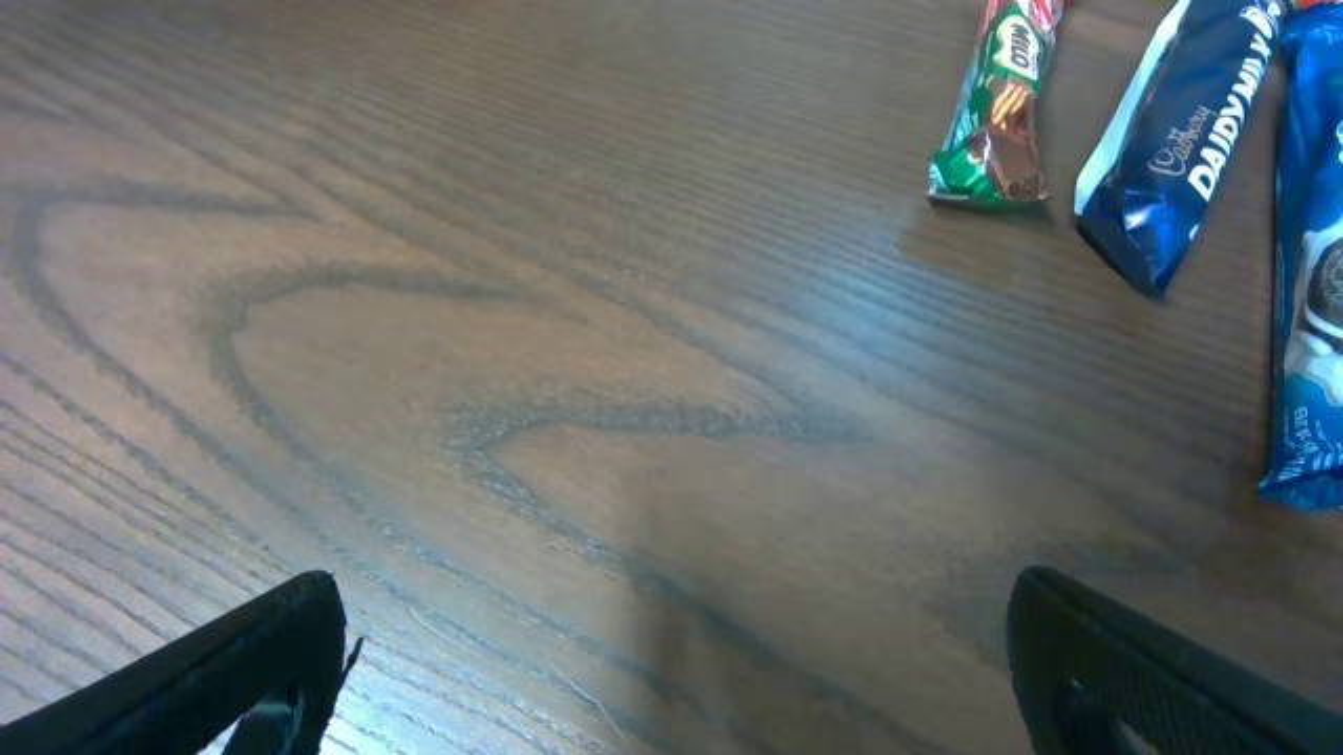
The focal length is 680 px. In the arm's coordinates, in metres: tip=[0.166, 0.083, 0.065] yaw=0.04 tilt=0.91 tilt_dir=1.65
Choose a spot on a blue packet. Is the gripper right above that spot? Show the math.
Blue packet: pixel (1148, 179)
Going straight down, the gripper lands at: (681, 666)
Offset right in the picture ≈ 0.132 m
Offset up in the picture ≈ 0.122 m
Picture right, in the arm's axes = (cos(yaw), sin(yaw)) = (cos(0.04), sin(0.04)) = (0.999, 0.040)
Picture up, in the arm's axes = (-sin(yaw), cos(yaw)) = (-0.040, 0.999)
Move = offset right * picture right + offset up * picture up = 0.132 * (0.999, 0.040) + 0.122 * (-0.040, 0.999) = (0.127, 0.127) m
Target = tip + move = (0.166, 0.083) + (0.127, 0.127) = (0.293, 0.210) m
Distance to move = sqrt(0.127^2 + 0.127^2) = 0.180 m
Lined up (within 0.02 m)? 0.180 >= 0.02, so no
